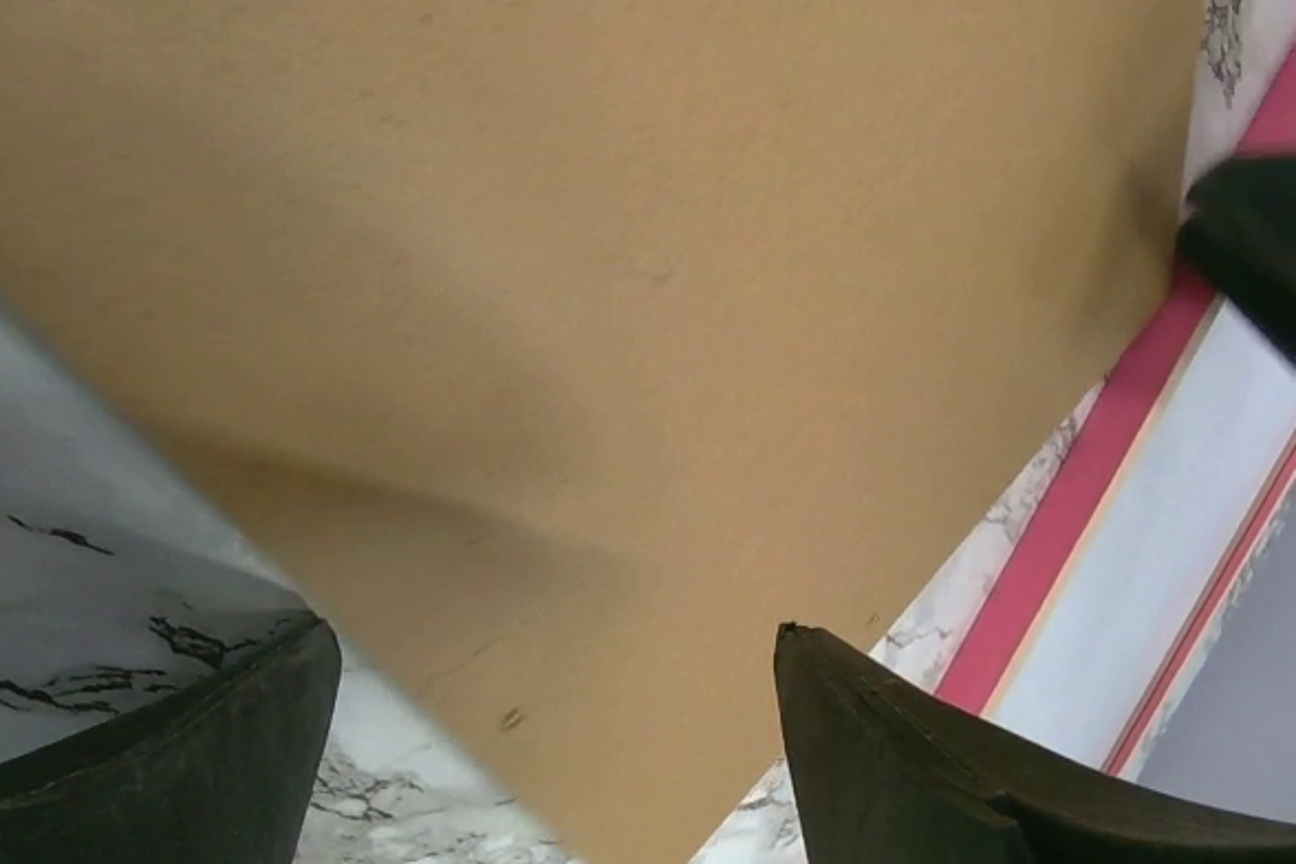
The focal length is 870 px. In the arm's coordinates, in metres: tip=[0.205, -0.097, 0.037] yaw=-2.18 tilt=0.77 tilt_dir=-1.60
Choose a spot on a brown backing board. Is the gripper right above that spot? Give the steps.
Brown backing board: at (582, 329)
Going straight down, the gripper lands at: (471, 582)
Offset right in the image ≈ 0.028 m
Offset up in the image ≈ 0.045 m
Image right, in the arm's axes = (cos(yaw), sin(yaw)) = (cos(-2.18), sin(-2.18)) = (-0.572, -0.820)
Image up, in the arm's axes = (-sin(yaw), cos(yaw)) = (0.820, -0.572)
Move = offset right × image right + offset up × image up = 0.028 × (-0.572, -0.820) + 0.045 × (0.820, -0.572) = (0.021, -0.049) m
Goal = tip + move = (0.205, -0.097) + (0.021, -0.049) = (0.226, -0.146) m
Length of the move = √(0.021² + (-0.049)²) = 0.053 m
Lined up (within 0.02 m)? 0.053 ≥ 0.02, so no
